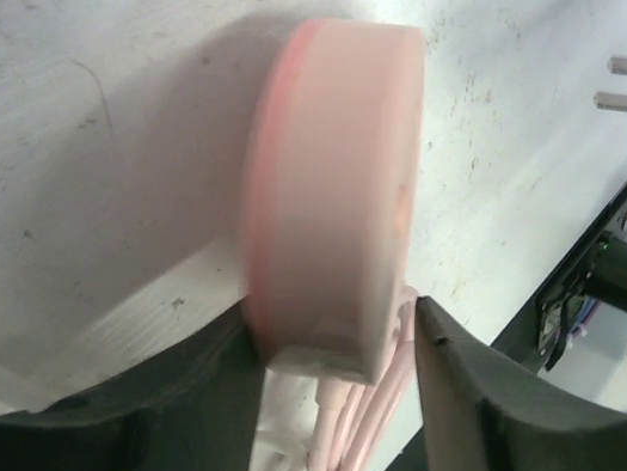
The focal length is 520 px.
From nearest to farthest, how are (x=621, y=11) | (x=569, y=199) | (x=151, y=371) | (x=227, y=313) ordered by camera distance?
(x=151, y=371), (x=227, y=313), (x=621, y=11), (x=569, y=199)

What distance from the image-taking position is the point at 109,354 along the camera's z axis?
0.161m

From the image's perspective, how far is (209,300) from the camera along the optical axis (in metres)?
0.180

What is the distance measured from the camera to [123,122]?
13.8 cm

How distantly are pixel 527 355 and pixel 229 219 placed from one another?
37.8 centimetres

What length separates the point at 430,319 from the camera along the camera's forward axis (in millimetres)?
116

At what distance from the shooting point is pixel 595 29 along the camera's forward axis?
1.021 ft

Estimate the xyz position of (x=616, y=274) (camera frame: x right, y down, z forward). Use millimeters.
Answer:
(273, 35, 440)

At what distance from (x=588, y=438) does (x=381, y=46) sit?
0.101 metres

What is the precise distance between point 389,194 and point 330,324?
32mm

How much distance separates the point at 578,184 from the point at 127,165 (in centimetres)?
35.8

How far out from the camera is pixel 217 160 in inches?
6.36

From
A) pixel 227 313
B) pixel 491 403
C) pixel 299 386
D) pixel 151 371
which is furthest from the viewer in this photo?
pixel 299 386

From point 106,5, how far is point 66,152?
0.119 ft

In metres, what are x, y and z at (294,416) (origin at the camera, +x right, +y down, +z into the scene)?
(-0.007, 0.074, 0.212)

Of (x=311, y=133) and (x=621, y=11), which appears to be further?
(x=621, y=11)

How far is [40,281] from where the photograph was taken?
139mm

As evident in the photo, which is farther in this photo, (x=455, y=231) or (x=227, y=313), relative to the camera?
(x=455, y=231)

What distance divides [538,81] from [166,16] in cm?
22.4

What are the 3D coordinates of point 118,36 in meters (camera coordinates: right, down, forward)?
(-0.047, -0.048, 0.130)

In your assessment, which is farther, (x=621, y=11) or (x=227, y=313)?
(x=621, y=11)

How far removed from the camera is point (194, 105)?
0.491ft

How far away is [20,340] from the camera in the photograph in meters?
0.141
